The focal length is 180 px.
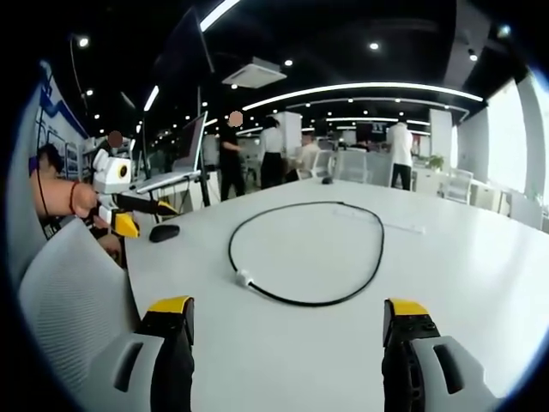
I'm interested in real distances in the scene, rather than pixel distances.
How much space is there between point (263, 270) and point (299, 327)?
0.14 metres

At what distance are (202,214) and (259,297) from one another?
465 mm

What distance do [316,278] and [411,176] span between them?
3242mm

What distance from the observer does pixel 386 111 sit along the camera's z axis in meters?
4.33

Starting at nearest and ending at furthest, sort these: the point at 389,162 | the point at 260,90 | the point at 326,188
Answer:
1. the point at 326,188
2. the point at 389,162
3. the point at 260,90

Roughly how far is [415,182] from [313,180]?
257.0cm

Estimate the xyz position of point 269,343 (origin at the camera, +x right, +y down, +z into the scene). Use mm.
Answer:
(-15, 154, 175)

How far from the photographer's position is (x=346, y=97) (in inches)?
169.34

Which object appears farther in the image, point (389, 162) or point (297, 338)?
point (389, 162)

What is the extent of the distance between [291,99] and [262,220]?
539.7 cm

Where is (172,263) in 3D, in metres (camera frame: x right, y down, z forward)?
(-0.236, 0.106, 0.330)

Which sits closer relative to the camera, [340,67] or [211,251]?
[211,251]

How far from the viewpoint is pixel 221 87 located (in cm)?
337.6

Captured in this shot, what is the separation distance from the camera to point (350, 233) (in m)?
0.44

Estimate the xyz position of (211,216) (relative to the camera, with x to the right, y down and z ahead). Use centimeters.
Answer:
(-24.6, 1.0, 59.6)

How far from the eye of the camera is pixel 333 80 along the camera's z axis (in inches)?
124.38

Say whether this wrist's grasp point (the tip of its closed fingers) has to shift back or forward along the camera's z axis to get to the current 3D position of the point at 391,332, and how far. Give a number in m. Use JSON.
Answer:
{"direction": "back", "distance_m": 0.039}

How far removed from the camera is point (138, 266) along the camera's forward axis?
0.30 m

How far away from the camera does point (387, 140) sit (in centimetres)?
246.3

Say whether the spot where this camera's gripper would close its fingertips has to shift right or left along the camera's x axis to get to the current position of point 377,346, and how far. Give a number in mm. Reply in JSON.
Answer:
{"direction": "right", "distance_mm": 109}

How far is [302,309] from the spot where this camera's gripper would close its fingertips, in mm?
126

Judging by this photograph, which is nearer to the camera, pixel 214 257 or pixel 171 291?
pixel 171 291

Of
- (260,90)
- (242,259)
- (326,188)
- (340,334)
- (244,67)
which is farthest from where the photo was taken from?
(260,90)

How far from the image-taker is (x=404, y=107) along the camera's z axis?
4104 mm

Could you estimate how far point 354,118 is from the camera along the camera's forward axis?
4703 millimetres

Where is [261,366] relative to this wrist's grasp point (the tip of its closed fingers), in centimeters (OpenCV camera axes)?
(-2.7, 10.3, 1.8)

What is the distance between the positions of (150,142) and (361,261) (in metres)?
5.47
